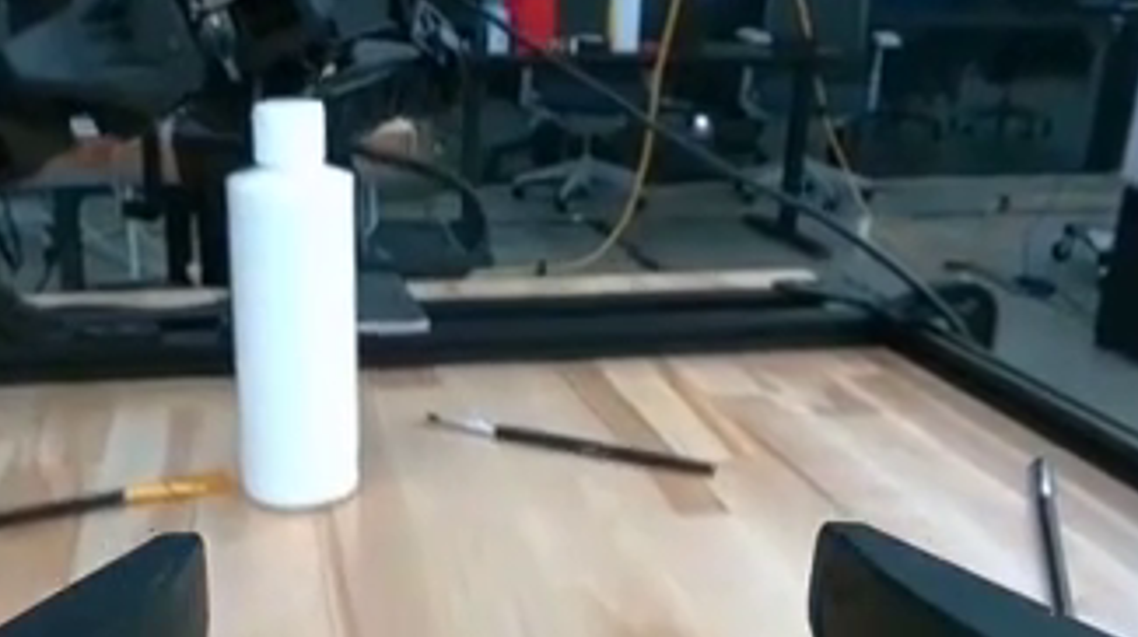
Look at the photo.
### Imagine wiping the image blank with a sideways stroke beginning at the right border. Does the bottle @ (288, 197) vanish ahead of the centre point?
no

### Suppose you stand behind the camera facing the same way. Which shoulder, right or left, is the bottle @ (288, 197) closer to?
left

